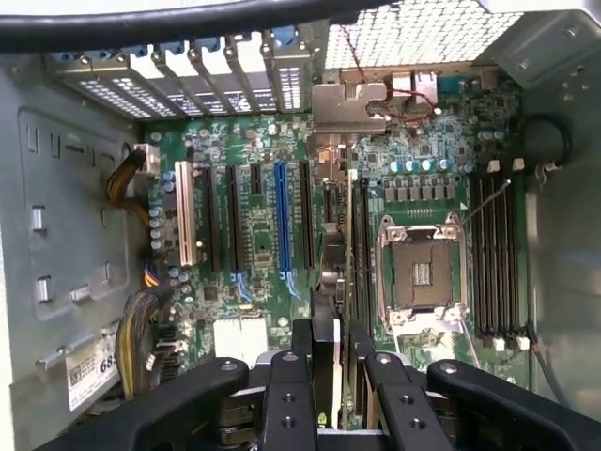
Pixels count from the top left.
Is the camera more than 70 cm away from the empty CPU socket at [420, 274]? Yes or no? No.
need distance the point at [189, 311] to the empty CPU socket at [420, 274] Around 20.0 cm.
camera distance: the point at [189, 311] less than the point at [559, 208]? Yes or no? No.
